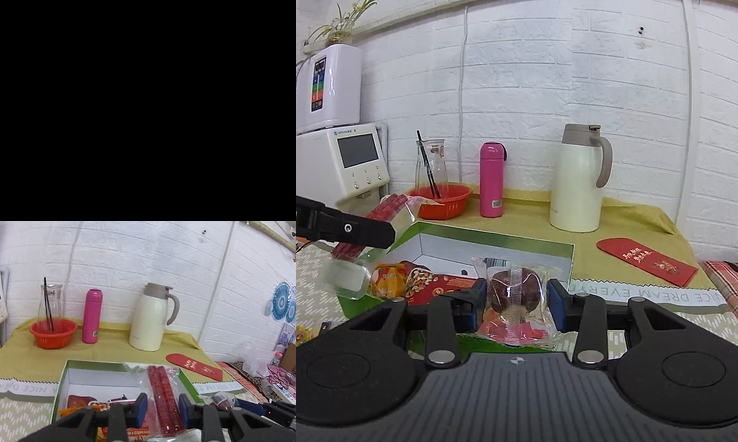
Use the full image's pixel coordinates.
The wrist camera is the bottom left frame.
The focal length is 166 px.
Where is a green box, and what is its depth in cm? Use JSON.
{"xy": [62, 380], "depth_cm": 26.7}
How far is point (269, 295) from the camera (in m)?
0.93
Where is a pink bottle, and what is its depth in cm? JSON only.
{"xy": [92, 319], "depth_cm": 54.1}
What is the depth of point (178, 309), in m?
0.58
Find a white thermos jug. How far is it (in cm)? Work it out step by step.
Location: (151, 318)
Edges: (144, 350), (164, 285)
Size in pixels = √((164 − 144)² + (350 − 285)²) = 68 px
True size ≈ 26.1 cm
Distance = focal length × true size ÷ size in pixels = 166 × 26.1 ÷ 68 = 63.7 cm
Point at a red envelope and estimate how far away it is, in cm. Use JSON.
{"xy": [195, 367], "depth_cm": 61.8}
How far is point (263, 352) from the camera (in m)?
1.19
